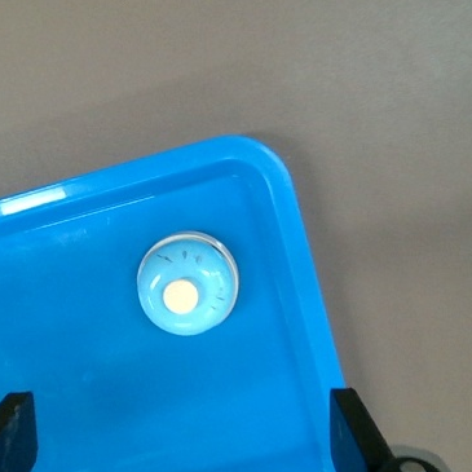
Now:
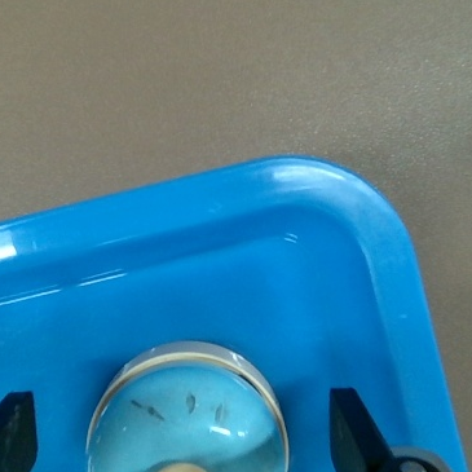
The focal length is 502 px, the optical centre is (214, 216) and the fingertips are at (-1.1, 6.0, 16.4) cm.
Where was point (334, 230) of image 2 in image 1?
[255, 174]
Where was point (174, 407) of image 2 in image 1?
[177, 256]
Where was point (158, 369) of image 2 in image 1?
[170, 242]
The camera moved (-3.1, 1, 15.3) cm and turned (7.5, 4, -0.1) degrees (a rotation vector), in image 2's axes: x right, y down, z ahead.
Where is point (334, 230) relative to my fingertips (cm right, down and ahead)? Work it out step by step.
Same point in image 1: (255, 174)
Lens distortion: small
With the camera's turn undone = (255, 174) rotated by (-7.5, -4, 0.1) degrees = (220, 240)
Parallax in x = 220 - 334 = -114 px
Pixels from centre = 220 - 214 = 6 px
Depth = (focal length * move right - pixels from centre * move ahead) / parallax = (502 * (-3.1) - 6 * 15.3) / (-114) = (-1556.2 - 91.8) / (-114) = -1648 / (-114) = 14.5 cm
Right of the camera = (x - centre x) * depth / focal length = (334 - 214) * 14.5 / 502 = 3.5 cm
Down from the camera = (y - centre y) * depth / focal length = (230 - 216) * 14.5 / 502 = 0.4 cm
Offset = (right, down, depth) - fingertips = (3.5, 0.4, 14.5) - (-1.1, 6.0, 16.4) = (4.6, -5.6, -1.9) cm
If I closed now, would that point be between the fingertips? no
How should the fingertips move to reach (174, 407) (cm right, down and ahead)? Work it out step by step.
Same point in image 1: (177, 256)
Lens distortion: small
With the camera's turn undone = (177, 256) rotated by (-7.5, -4, 0.1) degrees = (140, 324)
Parallax in y = 324 - 407 = -83 px
Pixels from centre = 324 - 216 = 108 px
Depth = (focal length * move down - pixels from centre * move ahead) / parallax = (502 * 1 - 108 * 15.3) / (-83) = (502 - 1652.4) / (-83) = -1150.4 / (-83) = 13.9 cm
Right of the camera = (x - centre x) * depth / focal length = (174 - 214) * 13.9 / 502 = -1.1 cm
Down from the camera = (y - centre y) * depth / focal length = (407 - 216) * 13.9 / 502 = 5.3 cm
Offset = (right, down, depth) - fingertips = (-1.1, 5.3, 13.9) - (-1.1, 6.0, 16.4) = (0.0, -0.7, -2.5) cm
If I closed now, would that point be between the fingertips? yes
